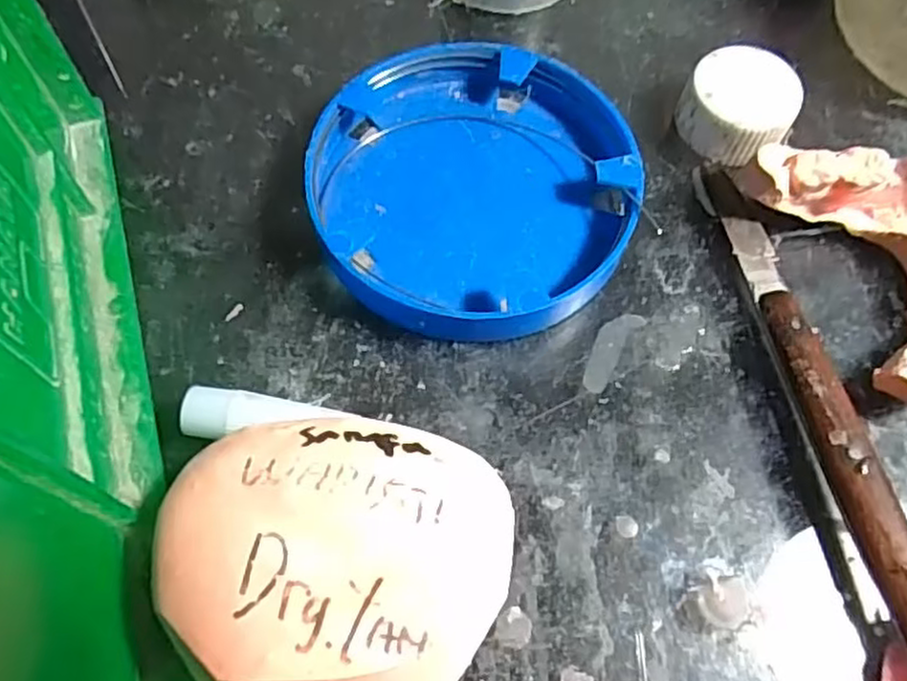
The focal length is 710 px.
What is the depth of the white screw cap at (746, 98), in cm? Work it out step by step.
Opposite edges: (676, 104), (803, 103)
Real size ≈ 3.4 cm
Size in the image = √((803 - 676)² + (104 - 103)²) = 127 px
Depth = focal length · real size / size in the image = 710 · 3.4 / 127 = 19.0 cm
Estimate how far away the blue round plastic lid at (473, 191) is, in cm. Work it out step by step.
Opposite edges: (305, 191), (645, 191)
Real size ≈ 8.5 cm
Size in the image = 645 - 305 = 340 px
Depth = focal length · real size / size in the image = 710 · 8.5 / 340 = 17.8 cm
